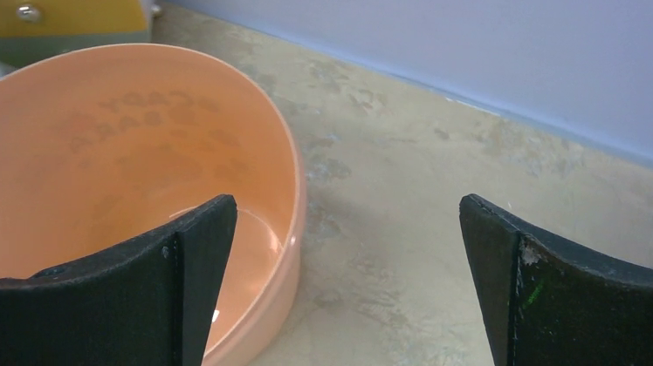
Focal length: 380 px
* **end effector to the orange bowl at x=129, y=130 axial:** 15.2 cm
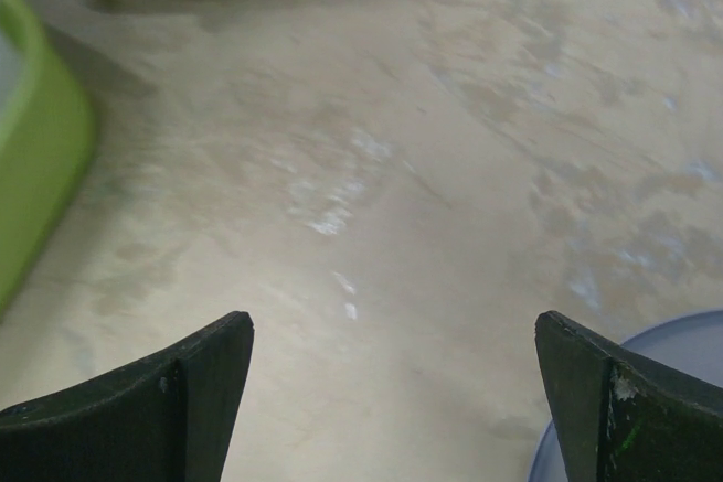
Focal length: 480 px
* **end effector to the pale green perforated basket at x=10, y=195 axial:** 12.4 cm
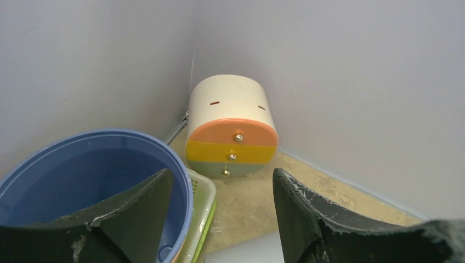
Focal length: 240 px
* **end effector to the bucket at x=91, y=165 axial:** 14.4 cm
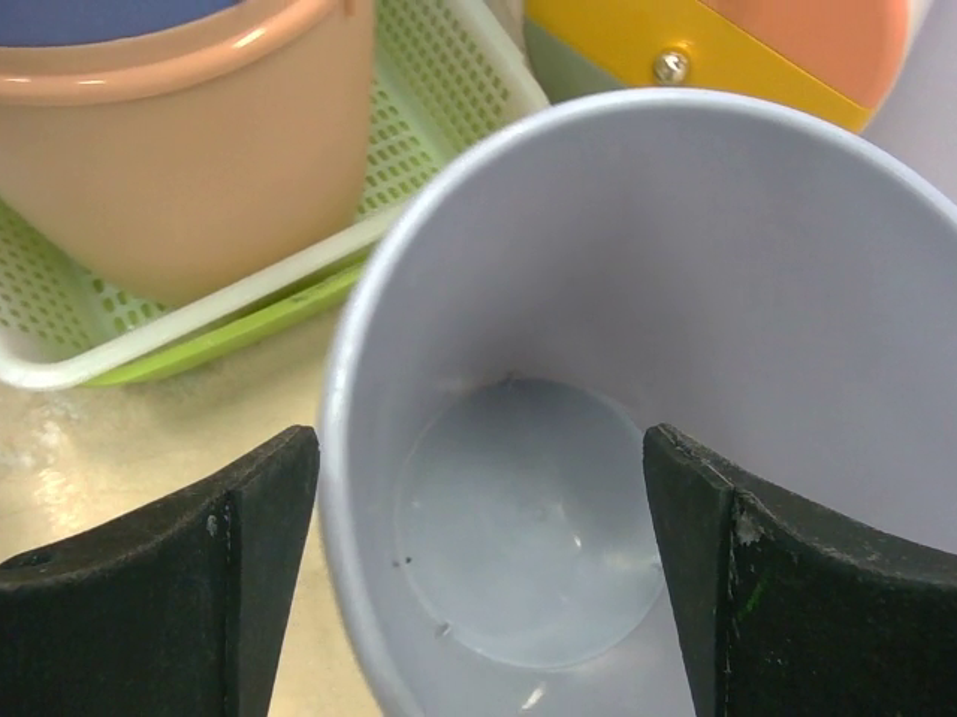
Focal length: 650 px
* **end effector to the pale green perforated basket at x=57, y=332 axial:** 16.8 cm
